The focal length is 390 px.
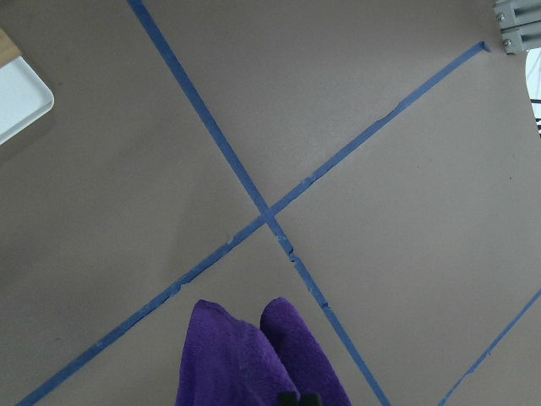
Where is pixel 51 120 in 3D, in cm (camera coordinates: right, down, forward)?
(-16.3, -6.3, 29.3)

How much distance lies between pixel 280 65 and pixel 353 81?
0.086m

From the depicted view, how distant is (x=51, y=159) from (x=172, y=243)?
11.6 cm

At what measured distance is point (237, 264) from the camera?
380mm

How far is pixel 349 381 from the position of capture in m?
0.469

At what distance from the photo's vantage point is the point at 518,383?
24.96 inches

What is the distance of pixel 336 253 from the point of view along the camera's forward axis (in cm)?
43.0

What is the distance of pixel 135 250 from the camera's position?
33.5 cm

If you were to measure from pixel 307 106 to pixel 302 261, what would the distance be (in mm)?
159

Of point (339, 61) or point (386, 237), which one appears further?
point (386, 237)

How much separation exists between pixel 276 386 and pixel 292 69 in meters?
0.286

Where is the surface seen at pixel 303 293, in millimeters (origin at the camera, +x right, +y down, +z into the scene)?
(34, 94, 419)

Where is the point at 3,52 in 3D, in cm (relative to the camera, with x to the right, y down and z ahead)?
(-13.1, -7.5, 19.2)

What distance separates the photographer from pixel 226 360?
0.210m

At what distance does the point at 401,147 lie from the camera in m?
0.447

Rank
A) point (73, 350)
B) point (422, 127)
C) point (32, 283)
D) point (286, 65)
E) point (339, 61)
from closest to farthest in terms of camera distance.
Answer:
1. point (32, 283)
2. point (73, 350)
3. point (286, 65)
4. point (339, 61)
5. point (422, 127)

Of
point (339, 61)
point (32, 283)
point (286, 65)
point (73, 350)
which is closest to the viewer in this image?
point (32, 283)

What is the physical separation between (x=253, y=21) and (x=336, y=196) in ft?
0.620

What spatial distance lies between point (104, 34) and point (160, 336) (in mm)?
257

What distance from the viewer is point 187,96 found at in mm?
334

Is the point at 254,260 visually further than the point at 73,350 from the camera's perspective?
Yes

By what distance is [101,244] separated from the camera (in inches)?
12.67
